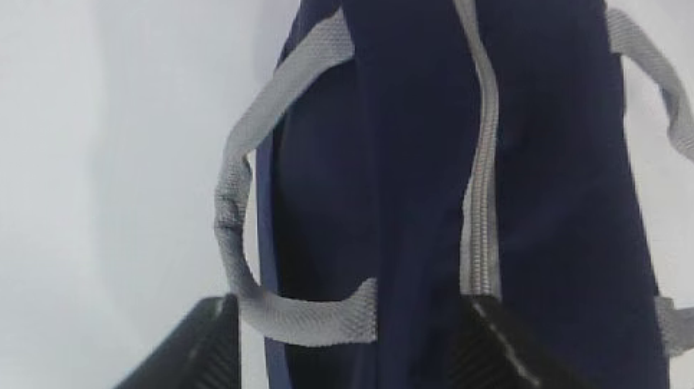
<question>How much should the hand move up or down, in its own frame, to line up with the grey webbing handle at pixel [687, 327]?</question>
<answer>down 9.0 centimetres</answer>
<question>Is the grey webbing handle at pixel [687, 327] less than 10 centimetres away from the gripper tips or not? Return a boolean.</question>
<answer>false</answer>
